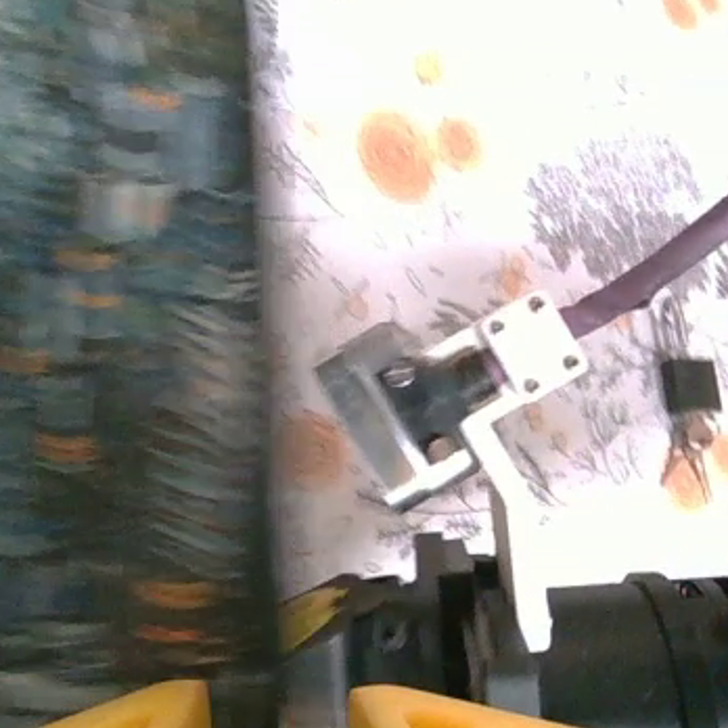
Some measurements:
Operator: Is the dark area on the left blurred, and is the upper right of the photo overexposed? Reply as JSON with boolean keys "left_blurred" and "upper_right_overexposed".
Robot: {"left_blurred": true, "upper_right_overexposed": true}
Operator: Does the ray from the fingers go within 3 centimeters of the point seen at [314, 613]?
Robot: no
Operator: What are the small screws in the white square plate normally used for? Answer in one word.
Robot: Fastening
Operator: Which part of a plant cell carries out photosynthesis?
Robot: The chloroplast
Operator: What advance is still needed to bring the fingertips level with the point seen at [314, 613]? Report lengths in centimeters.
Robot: 9.3
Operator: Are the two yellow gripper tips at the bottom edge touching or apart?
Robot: Apart
